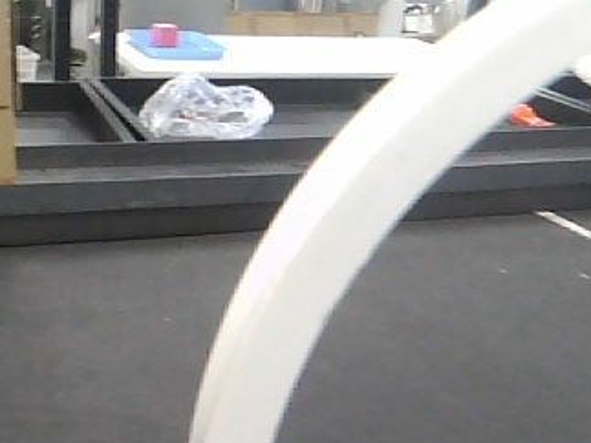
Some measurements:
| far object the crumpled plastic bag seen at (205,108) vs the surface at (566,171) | The crumpled plastic bag seen at (205,108) |
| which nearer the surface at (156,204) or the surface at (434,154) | The surface at (434,154) |
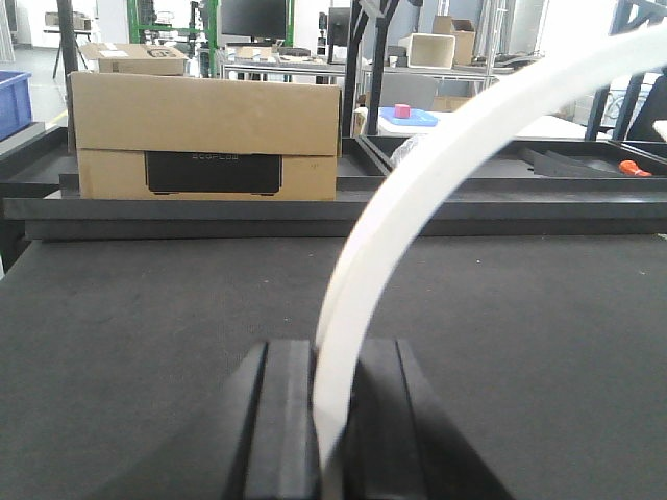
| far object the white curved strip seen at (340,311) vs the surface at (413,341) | The surface at (413,341) |
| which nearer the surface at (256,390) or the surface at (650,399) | The surface at (256,390) |
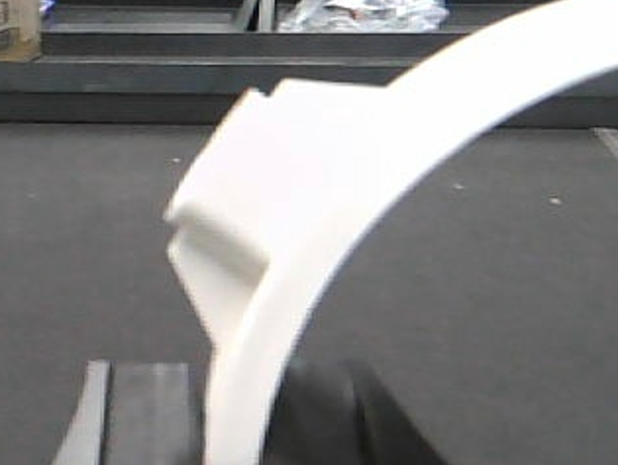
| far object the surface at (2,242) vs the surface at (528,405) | The surface at (2,242) |
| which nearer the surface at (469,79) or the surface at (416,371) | The surface at (469,79) |
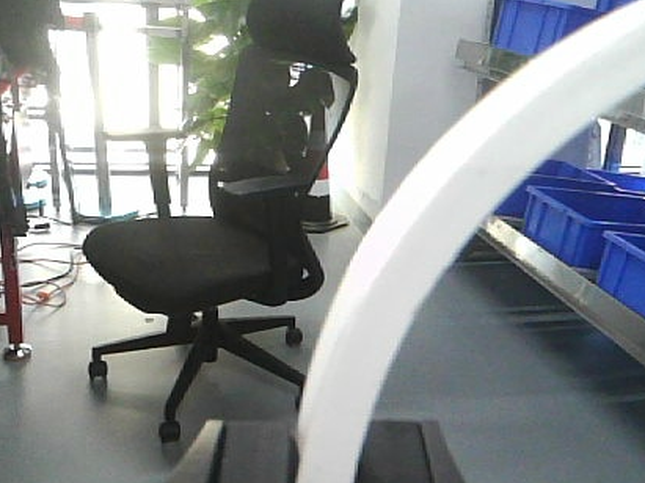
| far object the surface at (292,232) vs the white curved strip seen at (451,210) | The surface at (292,232) |
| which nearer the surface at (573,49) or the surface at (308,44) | The surface at (573,49) |
